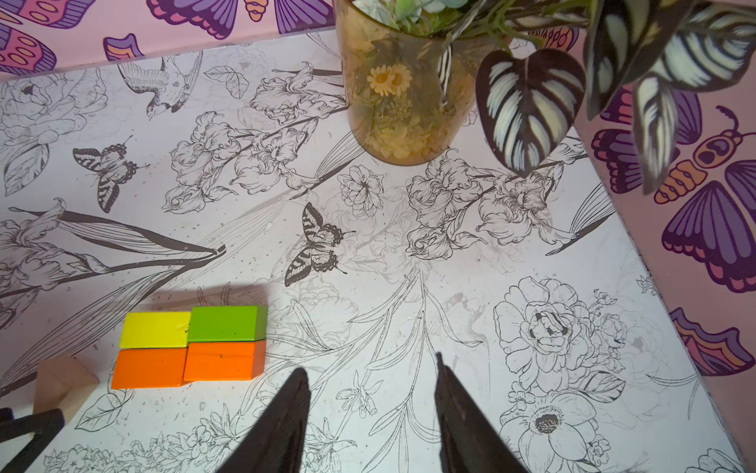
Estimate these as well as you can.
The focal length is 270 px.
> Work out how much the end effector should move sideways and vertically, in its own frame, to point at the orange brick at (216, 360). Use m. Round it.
In the tool frame, pointing the fingers straight at the orange brick at (216, 360) calls for a shift of 0.14 m left and 0.11 m down.
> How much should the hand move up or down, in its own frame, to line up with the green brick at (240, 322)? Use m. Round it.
The up/down move of the end effector in its own frame that lines it up with the green brick at (240, 322) is 0.09 m down.
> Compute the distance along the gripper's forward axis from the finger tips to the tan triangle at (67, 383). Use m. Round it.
That'd be 0.09 m.
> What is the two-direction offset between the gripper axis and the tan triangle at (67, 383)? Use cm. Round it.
The alignment correction needed for the tan triangle at (67, 383) in gripper coordinates is 27 cm left and 13 cm down.
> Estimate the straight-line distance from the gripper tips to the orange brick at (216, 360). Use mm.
The fingertips are 207 mm from the orange brick at (216, 360).
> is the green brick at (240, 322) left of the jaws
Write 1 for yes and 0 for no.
1
